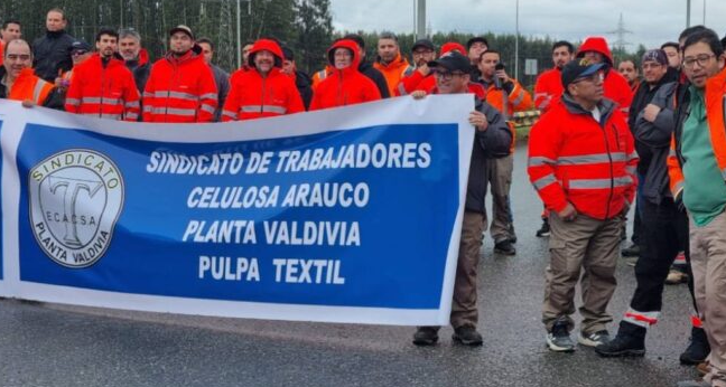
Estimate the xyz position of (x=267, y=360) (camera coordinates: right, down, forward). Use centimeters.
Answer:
(-55, 97, 540)

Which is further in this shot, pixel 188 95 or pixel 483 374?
pixel 188 95

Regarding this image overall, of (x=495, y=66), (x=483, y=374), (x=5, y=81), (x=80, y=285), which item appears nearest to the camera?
(x=483, y=374)

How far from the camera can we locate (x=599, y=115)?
555cm

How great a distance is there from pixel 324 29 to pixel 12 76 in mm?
73344

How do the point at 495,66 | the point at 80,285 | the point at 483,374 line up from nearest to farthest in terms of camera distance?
the point at 483,374 → the point at 80,285 → the point at 495,66

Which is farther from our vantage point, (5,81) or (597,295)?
(5,81)

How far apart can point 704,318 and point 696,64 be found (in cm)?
129

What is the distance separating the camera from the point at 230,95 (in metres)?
8.60

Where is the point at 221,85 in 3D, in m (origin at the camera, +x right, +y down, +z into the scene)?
(-1.52, -1.16, 10.05)

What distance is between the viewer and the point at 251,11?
186 feet

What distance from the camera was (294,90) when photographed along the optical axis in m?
8.58

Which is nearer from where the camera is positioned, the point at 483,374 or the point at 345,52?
the point at 483,374

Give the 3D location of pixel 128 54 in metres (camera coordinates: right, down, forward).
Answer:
(-2.54, -1.51, 10.11)

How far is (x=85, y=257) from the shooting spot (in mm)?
6520

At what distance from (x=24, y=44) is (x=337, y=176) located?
3.41m

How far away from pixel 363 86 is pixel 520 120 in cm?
2172

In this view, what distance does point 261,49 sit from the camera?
28.0 feet

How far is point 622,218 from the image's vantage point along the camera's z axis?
5.69 m

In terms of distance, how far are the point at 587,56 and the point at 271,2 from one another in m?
57.0

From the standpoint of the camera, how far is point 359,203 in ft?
18.8

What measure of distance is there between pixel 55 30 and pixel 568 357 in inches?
302

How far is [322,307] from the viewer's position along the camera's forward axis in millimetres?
5739
